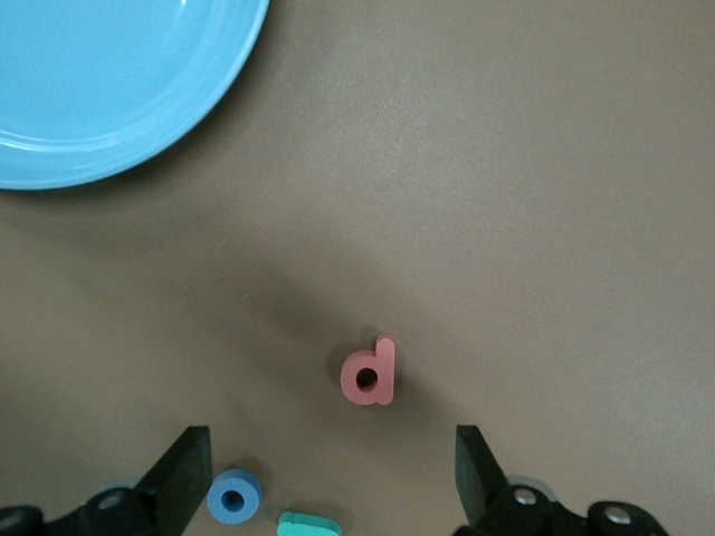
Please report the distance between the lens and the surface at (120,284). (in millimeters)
About 198 millimeters
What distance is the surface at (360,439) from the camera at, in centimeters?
About 21.3 centimeters
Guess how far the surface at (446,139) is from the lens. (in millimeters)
About 195 millimeters
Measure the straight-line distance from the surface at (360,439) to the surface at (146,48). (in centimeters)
About 20.0 centimeters
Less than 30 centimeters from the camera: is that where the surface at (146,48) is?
Yes
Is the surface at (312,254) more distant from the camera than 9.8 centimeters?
Yes
